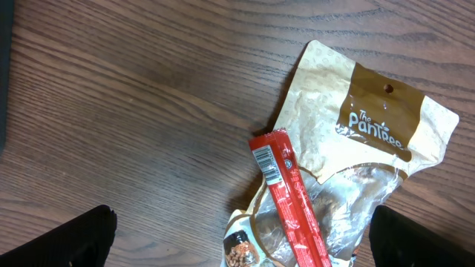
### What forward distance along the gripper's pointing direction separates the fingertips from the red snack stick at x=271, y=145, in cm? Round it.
approximately 11 centimeters

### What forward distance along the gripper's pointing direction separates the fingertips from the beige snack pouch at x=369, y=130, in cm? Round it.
approximately 10 centimeters

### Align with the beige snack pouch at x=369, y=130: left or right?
right

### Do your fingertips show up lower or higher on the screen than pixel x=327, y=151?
lower

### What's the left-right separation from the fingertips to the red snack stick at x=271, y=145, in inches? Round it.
right 1 inch

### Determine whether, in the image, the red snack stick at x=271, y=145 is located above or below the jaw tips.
above

